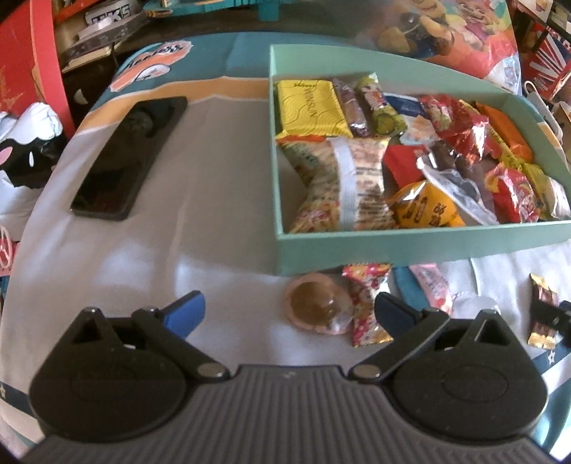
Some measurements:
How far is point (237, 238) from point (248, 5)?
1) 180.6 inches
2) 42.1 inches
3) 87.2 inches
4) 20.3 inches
4)

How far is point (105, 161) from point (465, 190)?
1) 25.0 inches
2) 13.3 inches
2)

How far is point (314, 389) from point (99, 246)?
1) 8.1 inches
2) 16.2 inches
1)

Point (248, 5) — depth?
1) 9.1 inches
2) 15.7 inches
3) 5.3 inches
2)

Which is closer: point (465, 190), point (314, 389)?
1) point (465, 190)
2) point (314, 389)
2)

